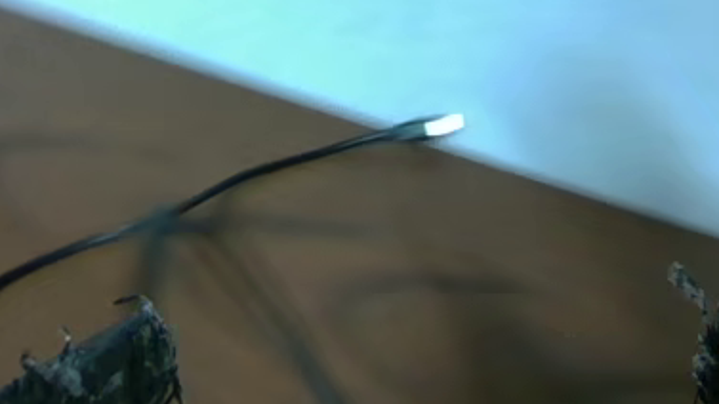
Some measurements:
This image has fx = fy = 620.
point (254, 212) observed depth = 30.9 cm
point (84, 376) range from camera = 7.9 cm
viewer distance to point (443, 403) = 25.4 cm
